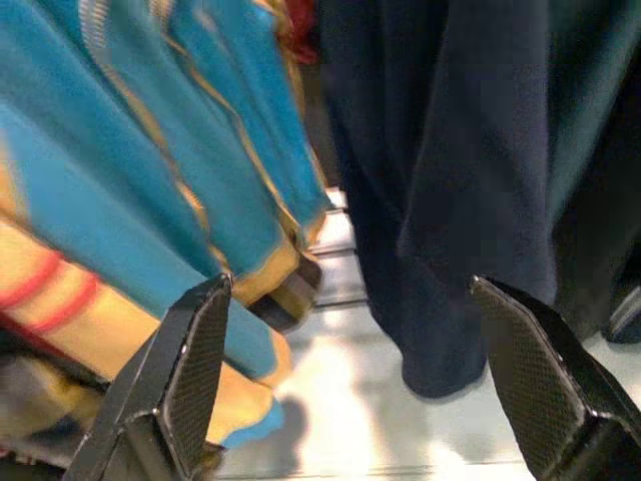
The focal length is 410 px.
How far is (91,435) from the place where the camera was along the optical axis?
64 mm

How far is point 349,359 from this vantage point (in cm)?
79.6

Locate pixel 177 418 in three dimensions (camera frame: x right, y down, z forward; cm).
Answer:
(-2.5, 3.3, 7.1)

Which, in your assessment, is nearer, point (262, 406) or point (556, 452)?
point (556, 452)

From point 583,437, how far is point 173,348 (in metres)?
0.074

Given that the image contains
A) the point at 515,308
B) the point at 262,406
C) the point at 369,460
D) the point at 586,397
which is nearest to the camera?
the point at 586,397

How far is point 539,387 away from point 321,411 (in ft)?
2.428

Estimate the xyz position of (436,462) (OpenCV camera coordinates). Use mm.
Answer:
(190, 378, 659)

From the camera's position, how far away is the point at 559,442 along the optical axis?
0.072 metres

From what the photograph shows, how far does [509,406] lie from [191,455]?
0.070 metres

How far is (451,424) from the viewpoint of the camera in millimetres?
686

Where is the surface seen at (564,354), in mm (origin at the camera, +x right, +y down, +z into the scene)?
(45, 23, 75)

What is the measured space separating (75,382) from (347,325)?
1.825 ft

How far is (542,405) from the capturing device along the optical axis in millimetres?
78

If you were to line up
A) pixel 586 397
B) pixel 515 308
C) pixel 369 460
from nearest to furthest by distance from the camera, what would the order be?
pixel 586 397, pixel 515 308, pixel 369 460

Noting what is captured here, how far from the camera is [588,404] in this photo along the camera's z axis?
0.215ft

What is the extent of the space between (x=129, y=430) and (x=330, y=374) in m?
0.765

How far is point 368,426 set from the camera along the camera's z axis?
2.355ft

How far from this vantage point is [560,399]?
7.2cm

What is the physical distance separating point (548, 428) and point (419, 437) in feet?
2.289

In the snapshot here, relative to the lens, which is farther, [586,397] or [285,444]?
[285,444]

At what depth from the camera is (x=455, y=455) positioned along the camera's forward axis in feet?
2.159

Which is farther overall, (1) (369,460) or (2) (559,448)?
(1) (369,460)
